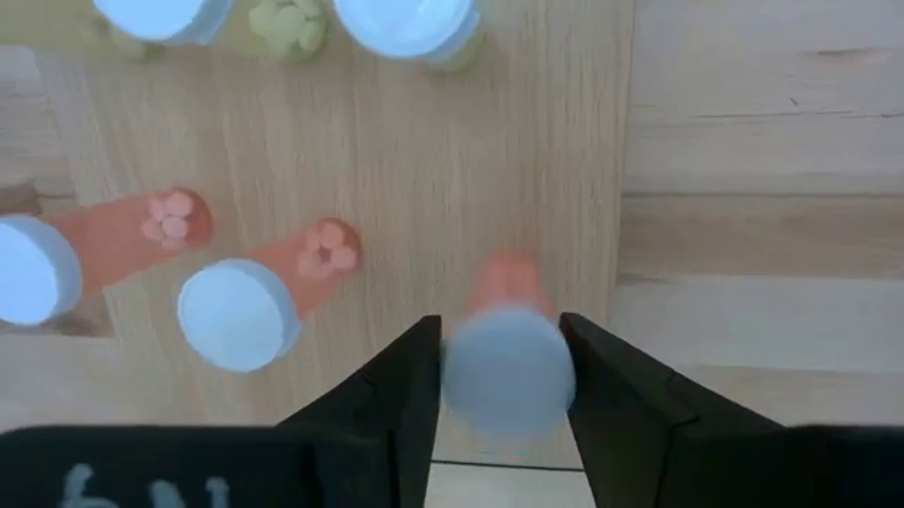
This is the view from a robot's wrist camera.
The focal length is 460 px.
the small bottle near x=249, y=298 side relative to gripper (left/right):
Left
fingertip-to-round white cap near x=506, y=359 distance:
2.2 centimetres
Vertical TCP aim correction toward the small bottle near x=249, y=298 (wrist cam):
Up
